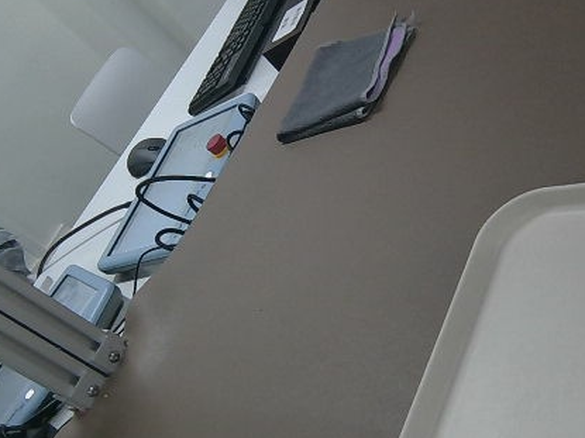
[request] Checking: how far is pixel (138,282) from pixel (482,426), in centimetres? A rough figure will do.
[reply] 70 cm
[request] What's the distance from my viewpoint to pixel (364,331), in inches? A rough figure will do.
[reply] 16 in
